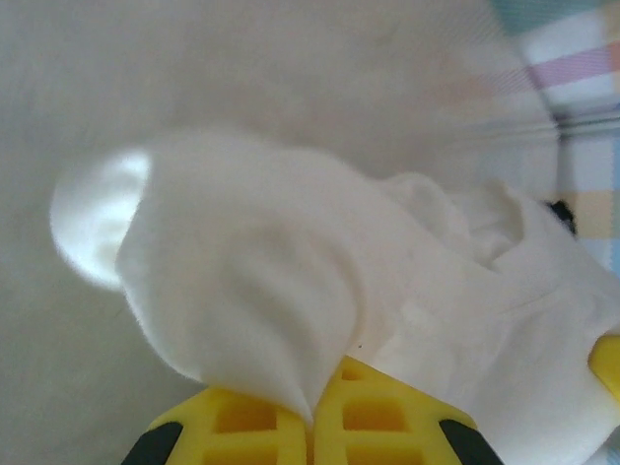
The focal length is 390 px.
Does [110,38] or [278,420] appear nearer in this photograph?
[278,420]

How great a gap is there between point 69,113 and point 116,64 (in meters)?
0.022

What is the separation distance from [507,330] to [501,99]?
33.6cm

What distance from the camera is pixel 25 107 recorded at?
9.9 cm

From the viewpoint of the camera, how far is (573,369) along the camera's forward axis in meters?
0.168

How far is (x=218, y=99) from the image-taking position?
14.4cm

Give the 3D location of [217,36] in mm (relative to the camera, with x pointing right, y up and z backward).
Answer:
(-35, 73, -143)

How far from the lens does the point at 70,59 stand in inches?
4.19

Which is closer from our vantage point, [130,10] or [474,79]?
[130,10]

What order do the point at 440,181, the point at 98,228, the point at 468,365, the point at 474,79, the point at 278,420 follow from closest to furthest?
the point at 278,420 < the point at 98,228 < the point at 468,365 < the point at 440,181 < the point at 474,79

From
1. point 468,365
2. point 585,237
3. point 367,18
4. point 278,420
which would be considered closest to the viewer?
point 278,420

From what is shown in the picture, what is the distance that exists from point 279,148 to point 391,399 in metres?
0.122

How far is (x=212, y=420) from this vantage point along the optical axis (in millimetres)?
65

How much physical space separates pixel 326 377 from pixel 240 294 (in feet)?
0.078

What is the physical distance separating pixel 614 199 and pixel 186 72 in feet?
2.570

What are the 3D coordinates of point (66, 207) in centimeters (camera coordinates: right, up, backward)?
(-6.8, 0.7, -10.6)

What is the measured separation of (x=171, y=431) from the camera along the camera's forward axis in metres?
0.061

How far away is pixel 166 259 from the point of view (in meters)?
0.075

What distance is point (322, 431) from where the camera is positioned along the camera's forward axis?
0.200ft

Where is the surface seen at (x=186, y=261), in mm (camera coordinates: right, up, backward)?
(-24, -6, -75)

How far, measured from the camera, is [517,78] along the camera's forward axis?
1.554ft

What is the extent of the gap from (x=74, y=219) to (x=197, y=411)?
0.236 feet

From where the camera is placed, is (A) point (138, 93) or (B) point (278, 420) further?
(A) point (138, 93)
